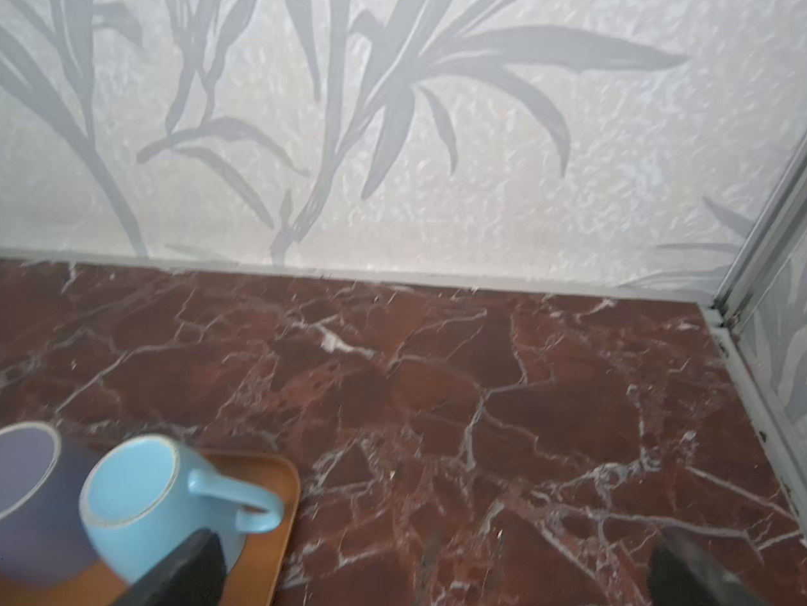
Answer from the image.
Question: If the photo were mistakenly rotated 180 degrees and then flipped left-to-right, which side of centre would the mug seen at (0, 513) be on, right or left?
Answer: left

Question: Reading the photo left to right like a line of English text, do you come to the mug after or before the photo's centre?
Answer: before

